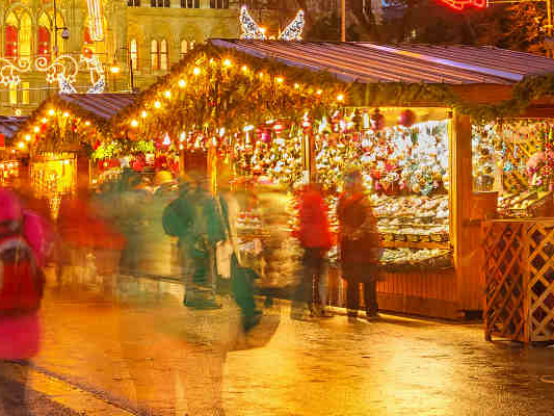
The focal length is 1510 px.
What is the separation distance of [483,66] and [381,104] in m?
1.64

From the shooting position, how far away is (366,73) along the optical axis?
11.6m

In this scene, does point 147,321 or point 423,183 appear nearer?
point 147,321

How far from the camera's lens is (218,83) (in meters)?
14.4

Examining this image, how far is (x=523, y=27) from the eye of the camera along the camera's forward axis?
2693 centimetres

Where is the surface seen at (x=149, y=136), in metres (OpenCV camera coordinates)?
(-1.48, -0.82, 17.48)

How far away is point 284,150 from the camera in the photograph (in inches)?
638

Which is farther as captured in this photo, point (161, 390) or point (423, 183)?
point (423, 183)

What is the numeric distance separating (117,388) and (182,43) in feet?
212

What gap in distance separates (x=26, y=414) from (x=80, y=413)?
1.37 m

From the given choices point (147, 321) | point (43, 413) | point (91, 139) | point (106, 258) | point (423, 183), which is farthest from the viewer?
point (91, 139)

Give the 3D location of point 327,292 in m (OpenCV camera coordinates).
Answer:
(0.46, 0.79, 14.28)

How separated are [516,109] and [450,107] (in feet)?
2.36

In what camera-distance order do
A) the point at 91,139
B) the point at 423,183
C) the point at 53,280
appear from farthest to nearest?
1. the point at 91,139
2. the point at 53,280
3. the point at 423,183

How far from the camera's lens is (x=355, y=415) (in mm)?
7201

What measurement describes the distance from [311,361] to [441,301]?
128 inches

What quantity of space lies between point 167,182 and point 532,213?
3.75 meters

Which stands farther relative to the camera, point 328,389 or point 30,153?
point 30,153

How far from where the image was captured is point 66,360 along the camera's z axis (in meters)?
9.33

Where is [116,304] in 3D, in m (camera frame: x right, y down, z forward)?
(-1.31, 0.79, 12.36)

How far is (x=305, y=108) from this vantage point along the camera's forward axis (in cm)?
1236

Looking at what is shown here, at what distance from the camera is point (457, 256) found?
1232 centimetres

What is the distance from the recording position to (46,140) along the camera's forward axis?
21756 millimetres
